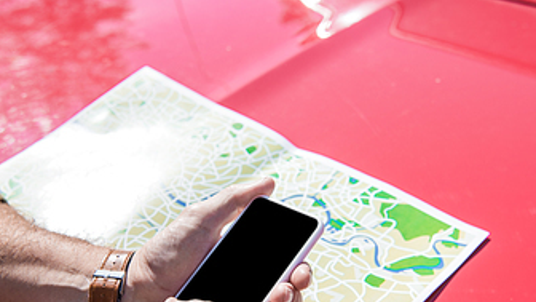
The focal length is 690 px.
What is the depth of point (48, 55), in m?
0.88
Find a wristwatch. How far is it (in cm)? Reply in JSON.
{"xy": [107, 296], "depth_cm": 60.9}
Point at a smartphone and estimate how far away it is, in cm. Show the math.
Pixel: (252, 259)
Edges: (211, 301), (302, 213)
Size in pixels = sqrt((302 - 211)^2 + (301 - 213)^2) = 127 px
Physical size: about 10.4 cm
Distance = focal length * physical size / size in pixels = 690 * 10.4 / 127 = 56.5 cm
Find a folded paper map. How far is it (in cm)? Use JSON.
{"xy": [216, 154], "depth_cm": 73.6}
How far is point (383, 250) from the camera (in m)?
0.62
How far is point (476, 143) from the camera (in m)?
0.69
